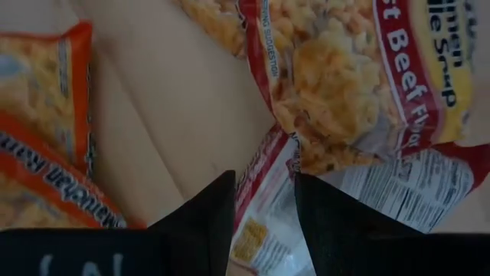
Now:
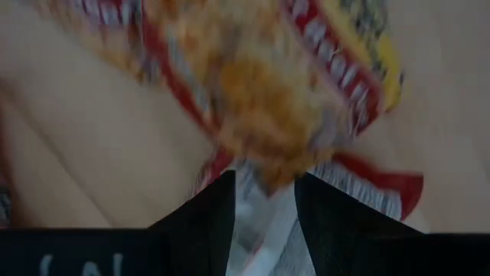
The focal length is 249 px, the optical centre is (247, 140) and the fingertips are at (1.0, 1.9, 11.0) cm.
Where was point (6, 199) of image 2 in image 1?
[93, 151]
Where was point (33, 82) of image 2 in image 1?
[132, 44]
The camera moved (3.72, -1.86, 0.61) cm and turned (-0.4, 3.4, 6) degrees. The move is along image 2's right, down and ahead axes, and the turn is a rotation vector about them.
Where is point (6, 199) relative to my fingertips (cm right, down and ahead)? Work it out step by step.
Same point in image 1: (93, 151)
Lens distortion: small
Corrected for the turn = (93, 151) rotated by (0.4, -3.4, -6) degrees = (74, 167)
Parallax in x = 74 − 6 = 68 px
Pixels from centre = 74 − 247 = -173 px
Depth = (focal length × move right − pixels from centre × move ahead) ÷ parallax = (249 × 3.72 − (-173) × 0.61) ÷ 68 = (926.28 − (-105.53)) ÷ 68 = 1031.81 ÷ 68 = 15.2 cm
Right of the camera ≈ -14.9 cm
Down from the camera ≈ 3.7 cm
From the fingertips = (right, down, depth) − fingertips = (-14.9, 3.7, 15.2) − (1.0, 1.9, 11.0) = (-15.9, 1.8, 4.2) cm
Between the fingers? no
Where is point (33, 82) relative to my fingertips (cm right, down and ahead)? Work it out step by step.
Same point in image 1: (132, 44)
Lens distortion: small
Corrected for the turn = (132, 44) rotated by (0.4, -3.4, -6) degrees = (103, 53)
Parallax in x = 103 − 33 = 70 px
Pixels from centre = 103 − 247 = -144 px
Depth = (focal length × move right − pixels from centre × move ahead) ÷ parallax = (249 × 3.72 − (-144) × 0.61) ÷ 70 = (926.28 − (-87.84)) ÷ 70 = 1014.12 ÷ 70 = 14.5 cm
Right of the camera ≈ -12.7 cm
Down from the camera ≈ -3.4 cm
From the fingertips = (right, down, depth) − fingertips = (-12.7, -3.4, 14.5) − (1.0, 1.9, 11.0) = (-13.7, -5.3, 3.5) cm
Between the fingers? no
